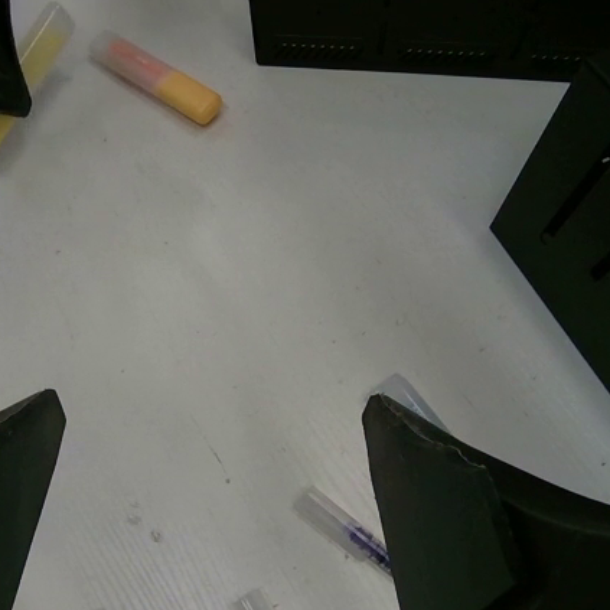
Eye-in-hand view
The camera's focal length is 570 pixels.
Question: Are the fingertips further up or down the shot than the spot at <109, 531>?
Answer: up

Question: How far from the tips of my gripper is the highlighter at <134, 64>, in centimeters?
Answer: 33 cm

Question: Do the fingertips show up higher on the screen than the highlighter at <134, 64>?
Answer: no

